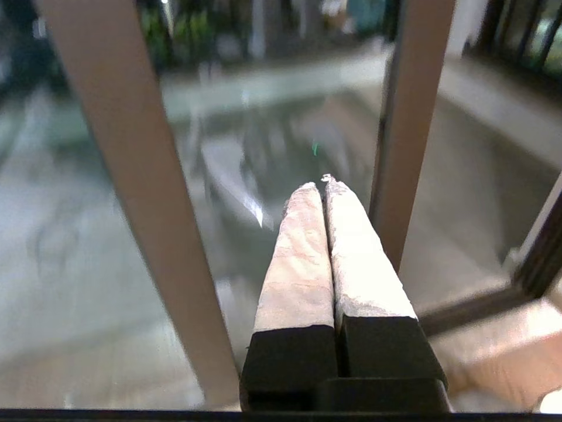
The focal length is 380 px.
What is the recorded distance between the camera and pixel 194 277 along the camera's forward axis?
0.63 meters

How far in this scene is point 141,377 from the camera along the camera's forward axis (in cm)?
103.9

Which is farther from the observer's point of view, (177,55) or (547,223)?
(547,223)

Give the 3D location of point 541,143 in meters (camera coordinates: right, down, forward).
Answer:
(1.128, -0.293, 1.622)

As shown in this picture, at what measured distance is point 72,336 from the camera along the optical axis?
1.13 m

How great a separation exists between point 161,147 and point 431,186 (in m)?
1.32

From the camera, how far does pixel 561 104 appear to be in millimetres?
1633

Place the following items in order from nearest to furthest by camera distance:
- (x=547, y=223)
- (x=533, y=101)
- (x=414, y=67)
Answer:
(x=414, y=67)
(x=547, y=223)
(x=533, y=101)

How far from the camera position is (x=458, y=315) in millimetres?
1167

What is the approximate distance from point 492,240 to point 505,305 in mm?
279

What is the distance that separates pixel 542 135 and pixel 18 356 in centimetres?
210.1

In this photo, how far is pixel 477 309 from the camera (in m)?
1.18

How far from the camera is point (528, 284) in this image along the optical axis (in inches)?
47.04

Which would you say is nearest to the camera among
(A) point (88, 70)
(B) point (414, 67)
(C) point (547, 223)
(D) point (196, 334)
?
(A) point (88, 70)

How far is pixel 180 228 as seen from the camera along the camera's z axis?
1.820 ft

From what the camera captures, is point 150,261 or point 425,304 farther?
point 425,304

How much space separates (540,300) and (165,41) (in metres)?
1.29

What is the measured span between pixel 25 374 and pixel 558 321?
156.2cm

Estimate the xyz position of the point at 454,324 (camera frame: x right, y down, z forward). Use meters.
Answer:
(0.530, 0.346, 1.144)

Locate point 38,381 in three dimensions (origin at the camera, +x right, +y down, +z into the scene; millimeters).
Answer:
(-680, 478, 1063)

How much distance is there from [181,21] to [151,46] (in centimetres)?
6.1

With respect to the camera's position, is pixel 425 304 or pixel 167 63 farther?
pixel 425 304

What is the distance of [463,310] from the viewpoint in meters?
1.18
